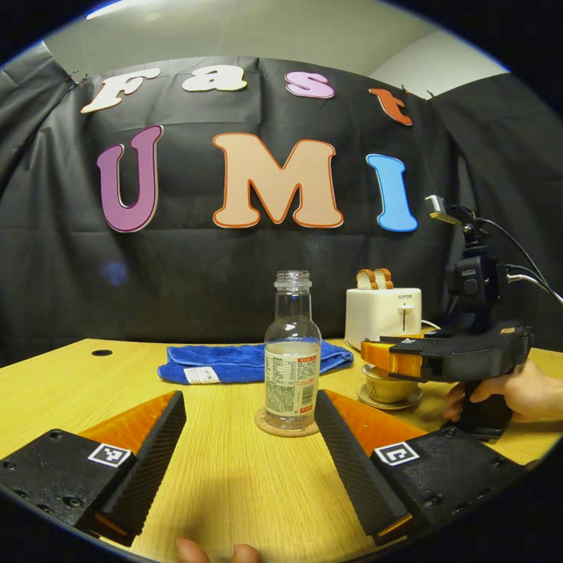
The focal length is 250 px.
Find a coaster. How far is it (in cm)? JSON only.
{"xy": [307, 431], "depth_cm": 22.6}
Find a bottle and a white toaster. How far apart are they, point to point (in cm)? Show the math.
Bottle: at (293, 337), depth ≈ 22.9 cm
White toaster: at (384, 310), depth ≈ 42.5 cm
Offset across the image ≈ 21.5 cm
Depth offset = 42.5 - 22.9 = 19.6 cm
Straight-line distance = √(offset across the image² + depth offset²) = √(21.5² + 19.6²) = 29.1 cm
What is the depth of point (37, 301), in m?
0.527
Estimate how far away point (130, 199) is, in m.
0.516
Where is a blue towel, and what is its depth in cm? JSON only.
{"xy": [234, 362], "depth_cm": 42.1}
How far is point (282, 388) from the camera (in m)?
0.230
